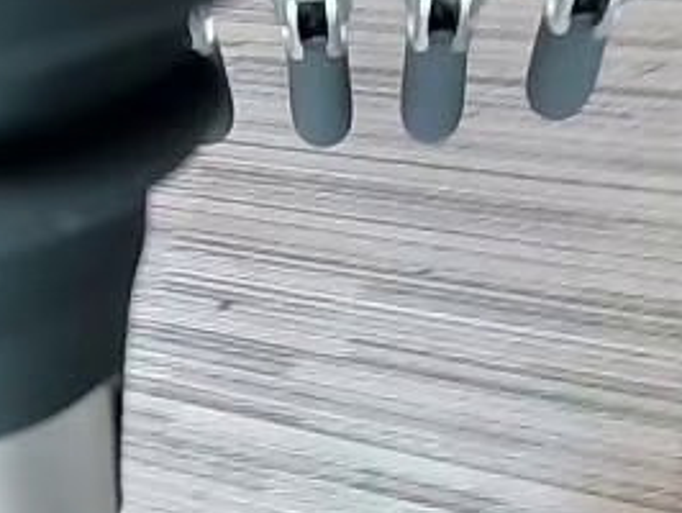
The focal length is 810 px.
How far from the camera would you say the spot at pixel (511, 191) is?
It's about 66.0 centimetres away.
how far away is the spot at pixel (216, 203) from the camera in this shot
About 70.3 centimetres from the camera.
depth from camera for the spot at pixel (557, 403)
Somewhere near 60.4 centimetres.
Distance between the spot at pixel (567, 201) and the spot at pixel (216, 203) please
I'd say 29.0 centimetres.
How far is it from the spot at pixel (557, 403) over to the spot at pixel (511, 191)?
Estimated: 17.2 centimetres.
